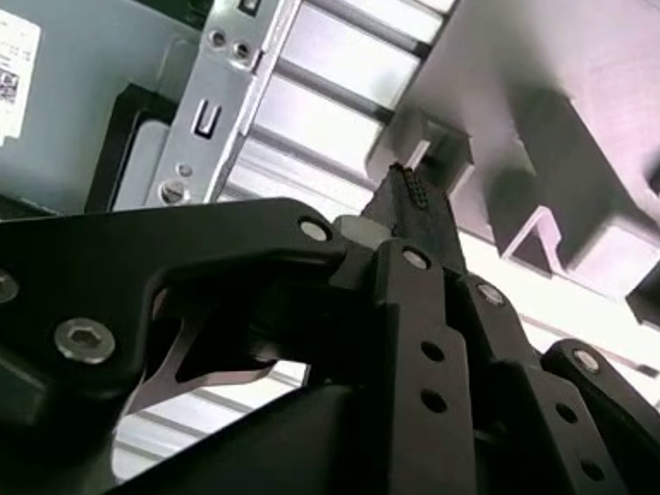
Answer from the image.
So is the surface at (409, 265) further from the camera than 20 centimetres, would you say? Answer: No.
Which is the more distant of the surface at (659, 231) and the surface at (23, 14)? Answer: surface at (659, 231)
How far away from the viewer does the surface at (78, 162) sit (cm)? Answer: 21.7
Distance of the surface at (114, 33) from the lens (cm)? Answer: 19.5
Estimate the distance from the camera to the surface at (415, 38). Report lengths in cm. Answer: 34.7
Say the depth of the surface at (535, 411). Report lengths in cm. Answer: 9.3
